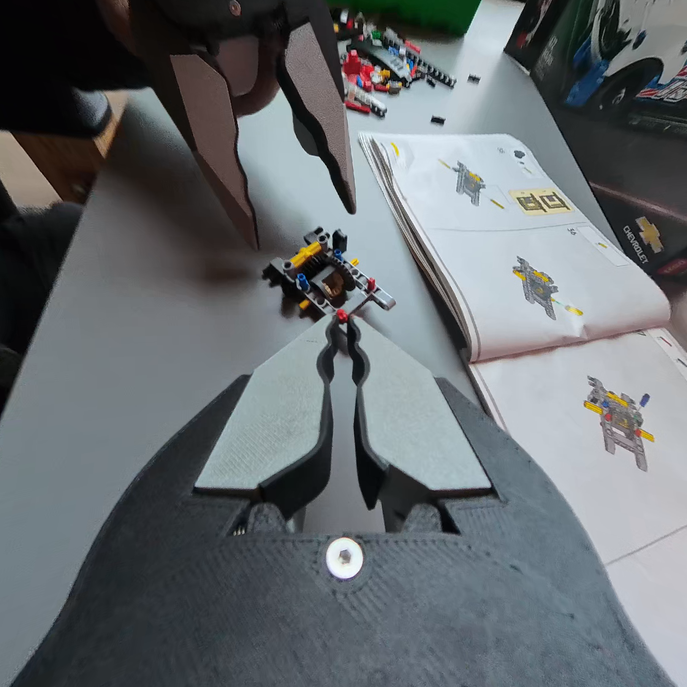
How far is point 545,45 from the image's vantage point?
430mm

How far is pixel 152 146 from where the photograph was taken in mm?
269

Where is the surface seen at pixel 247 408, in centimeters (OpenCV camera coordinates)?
(-2.6, 1.8, 8.4)

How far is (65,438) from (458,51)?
646 mm

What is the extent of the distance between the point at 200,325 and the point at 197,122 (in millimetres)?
113

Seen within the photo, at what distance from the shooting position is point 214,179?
18.1cm

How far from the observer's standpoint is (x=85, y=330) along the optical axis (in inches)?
7.31

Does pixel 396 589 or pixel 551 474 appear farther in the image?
pixel 551 474

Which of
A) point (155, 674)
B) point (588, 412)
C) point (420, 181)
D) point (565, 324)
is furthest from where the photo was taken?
point (420, 181)

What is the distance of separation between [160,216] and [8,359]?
14.4 centimetres

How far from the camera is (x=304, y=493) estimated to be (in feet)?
0.232

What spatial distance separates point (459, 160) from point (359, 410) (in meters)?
0.341

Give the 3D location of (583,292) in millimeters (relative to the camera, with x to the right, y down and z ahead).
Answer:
(196, -42, 251)

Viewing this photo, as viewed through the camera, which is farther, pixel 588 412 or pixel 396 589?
pixel 588 412

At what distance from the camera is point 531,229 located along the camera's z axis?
11.35 inches

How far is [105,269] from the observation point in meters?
0.207

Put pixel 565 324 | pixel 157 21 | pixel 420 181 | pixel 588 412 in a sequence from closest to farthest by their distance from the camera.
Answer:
pixel 157 21
pixel 588 412
pixel 565 324
pixel 420 181

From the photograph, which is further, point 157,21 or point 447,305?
point 447,305

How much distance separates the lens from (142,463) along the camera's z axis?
0.158m

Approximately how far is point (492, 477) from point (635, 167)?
1.308 ft

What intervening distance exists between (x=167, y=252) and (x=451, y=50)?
0.520 metres

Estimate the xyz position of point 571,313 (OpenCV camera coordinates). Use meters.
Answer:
(0.176, -0.023, 0.237)

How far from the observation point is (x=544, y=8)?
42.1cm
